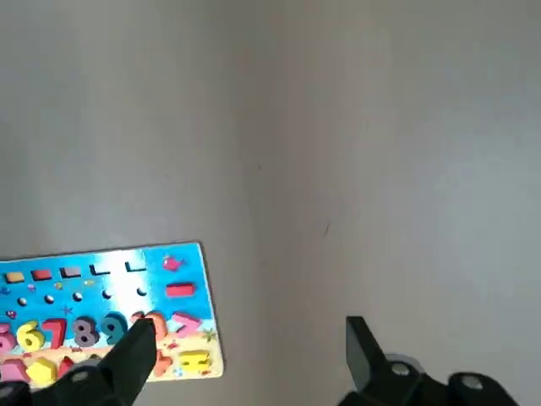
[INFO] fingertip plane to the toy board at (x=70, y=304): 24 cm
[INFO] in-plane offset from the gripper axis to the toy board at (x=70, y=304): left: 24 cm, down: 10 cm
